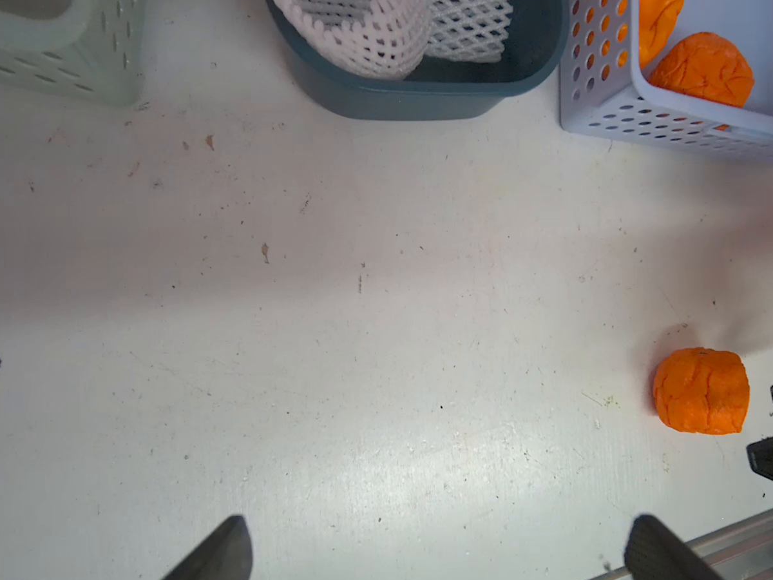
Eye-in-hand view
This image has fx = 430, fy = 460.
From the hand's current position, the orange located at 701,388 is to the right.
In the gripper's forward direction, the gap from the tips to the orange located at 701,388 measures 0.18 m.
